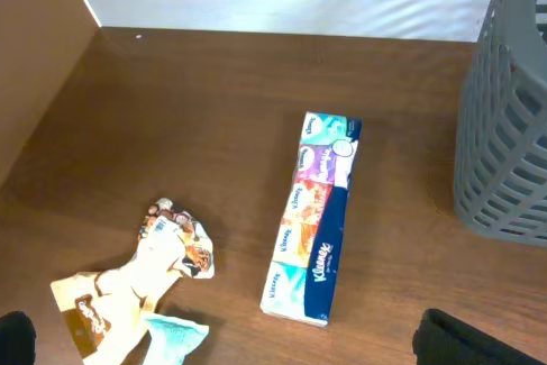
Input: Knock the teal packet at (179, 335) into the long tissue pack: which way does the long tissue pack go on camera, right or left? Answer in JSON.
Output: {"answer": "right"}
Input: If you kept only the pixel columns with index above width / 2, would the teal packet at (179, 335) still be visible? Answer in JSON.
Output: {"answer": "no"}
